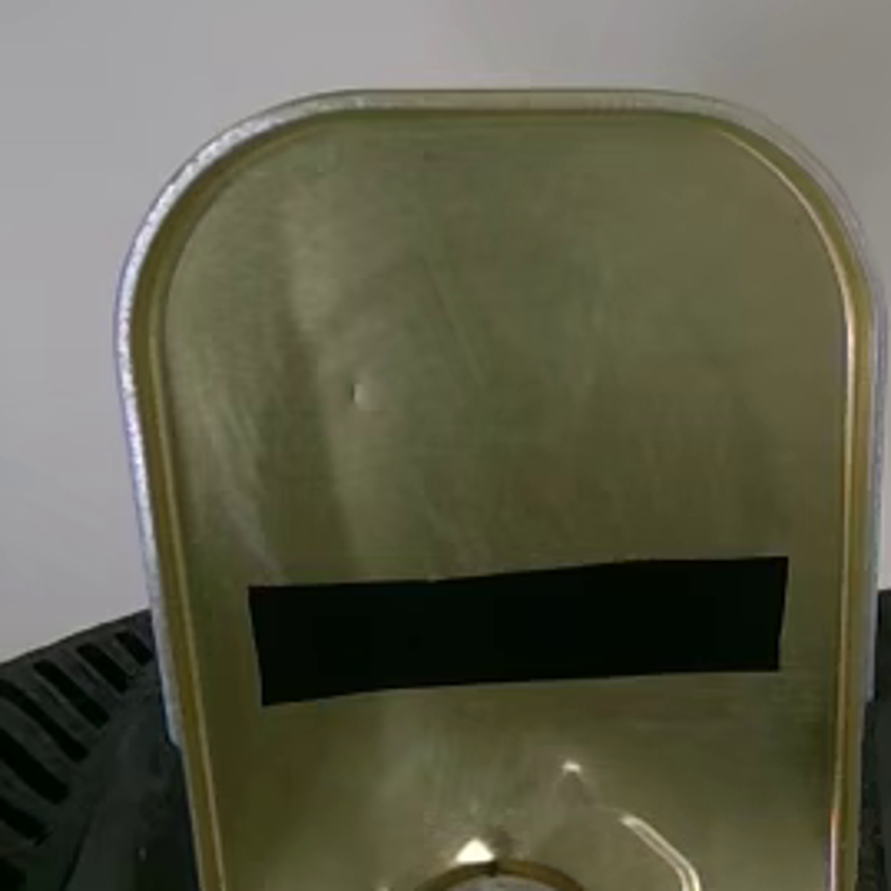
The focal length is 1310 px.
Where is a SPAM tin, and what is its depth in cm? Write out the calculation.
Position in the image: (518, 415)
Opposite edges: (163, 672), (872, 672)
Size in the image = 872 − 163 = 709 px
Actual size ≈ 5.5 cm
Depth = focal length × actual size ÷ size in the image = 1310 × 5.5 ÷ 709 = 10.2 cm
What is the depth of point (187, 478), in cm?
9.6
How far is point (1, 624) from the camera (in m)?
0.246
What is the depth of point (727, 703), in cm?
10.5
